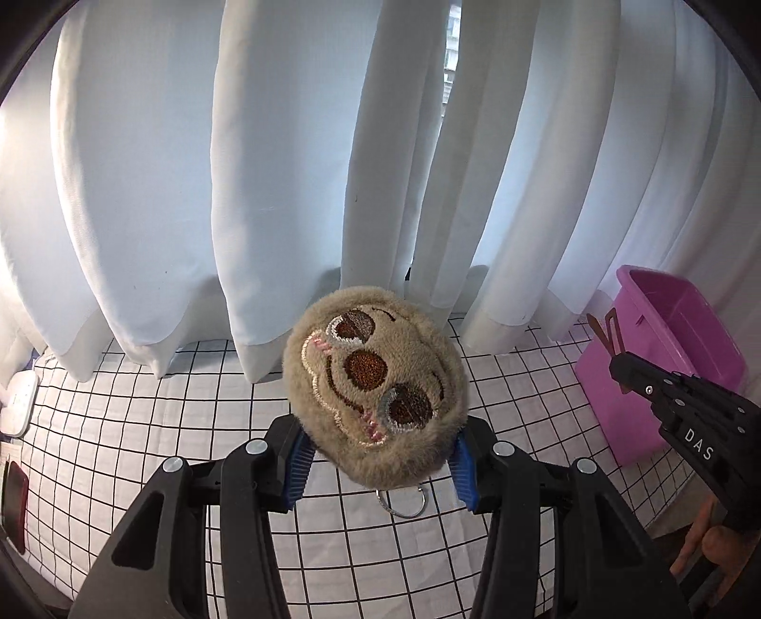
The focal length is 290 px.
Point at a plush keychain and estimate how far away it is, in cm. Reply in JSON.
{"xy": [375, 386], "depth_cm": 8.8}
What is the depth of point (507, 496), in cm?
5.7
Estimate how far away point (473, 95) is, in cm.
19.5
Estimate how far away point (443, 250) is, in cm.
30.7
